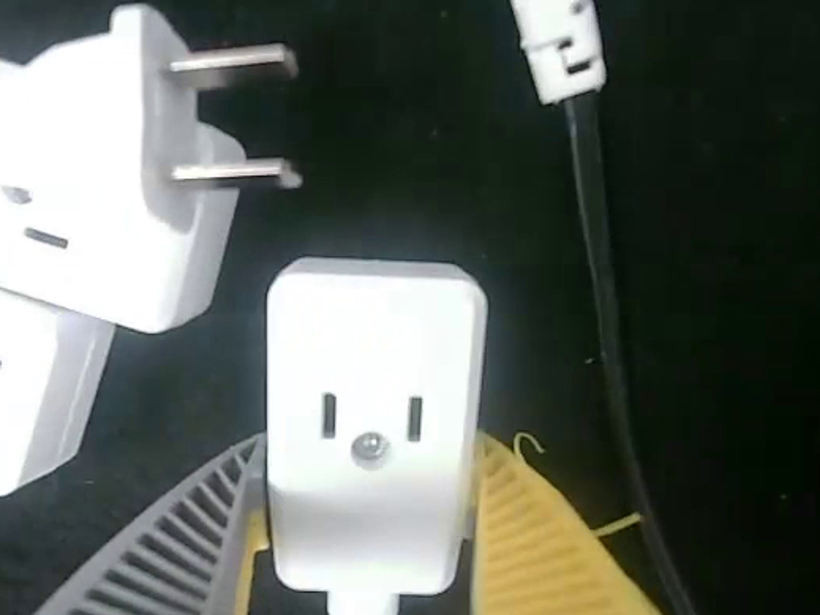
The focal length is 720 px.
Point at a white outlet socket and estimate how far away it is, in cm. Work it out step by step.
Location: (373, 365)
Opposite edges: (268, 497), (473, 507)
Size in the image = √((473 - 268)² + (507 - 497)²) = 205 px
True size ≈ 3.3 cm
Depth = focal length × true size / size in the image = 720 × 3.3 / 205 = 11.6 cm
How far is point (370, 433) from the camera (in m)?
0.112
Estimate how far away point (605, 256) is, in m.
0.118
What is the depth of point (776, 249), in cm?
11.5
